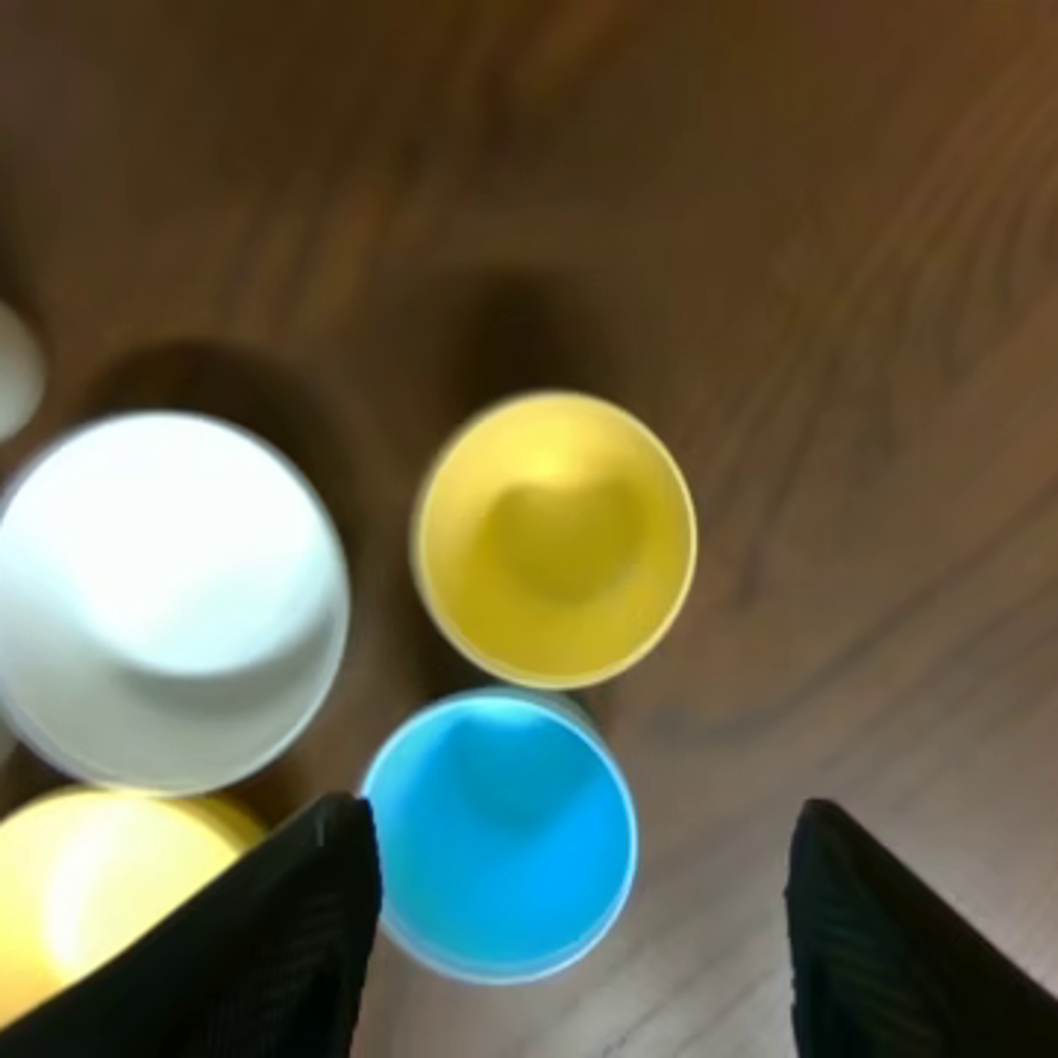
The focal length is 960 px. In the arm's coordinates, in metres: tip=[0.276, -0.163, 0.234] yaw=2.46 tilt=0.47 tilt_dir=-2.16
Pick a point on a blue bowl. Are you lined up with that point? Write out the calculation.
Blue bowl: at (498, 792)
Spot straight below the gripper: (601, 679)
Offset right in the image: about -0.037 m
Offset up in the image: about -0.049 m
Image right, in the arm's axes = (cos(yaw), sin(yaw)) = (cos(2.46), sin(2.46)) = (-0.777, 0.630)
Image up, in the arm's axes = (-sin(yaw), cos(yaw)) = (-0.630, -0.777)
Move = offset right * image right + offset up * image up = -0.037 * (-0.777, 0.630) + (-0.049) * (-0.630, -0.777) = (0.060, 0.015) m
Target = tip + move = (0.276, -0.163) + (0.060, 0.015) = (0.336, -0.148) m
Distance to move = sqrt(0.060^2 + 0.015^2) = 0.062 m
Lined up (within 0.02 m)? 0.062 >= 0.02, so no
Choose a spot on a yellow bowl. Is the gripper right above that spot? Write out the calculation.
Yellow bowl: at (98, 856)
Spot straight below the gripper: (601, 679)
Offset right in the image: about -0.183 m
Offset up in the image: about -0.076 m
Image right, in the arm's axes = (cos(yaw), sin(yaw)) = (cos(2.46), sin(2.46)) = (-0.777, 0.630)
Image up, in the arm's axes = (-sin(yaw), cos(yaw)) = (-0.630, -0.777)
Move = offset right * image right + offset up * image up = -0.183 * (-0.777, 0.630) + (-0.076) * (-0.630, -0.777) = (0.190, -0.056) m
Target = tip + move = (0.276, -0.163) + (0.190, -0.056) = (0.466, -0.219) m
Distance to move = sqrt(0.190^2 + (-0.056)^2) = 0.198 m
Lined up (within 0.02 m)? 0.198 >= 0.02, so no
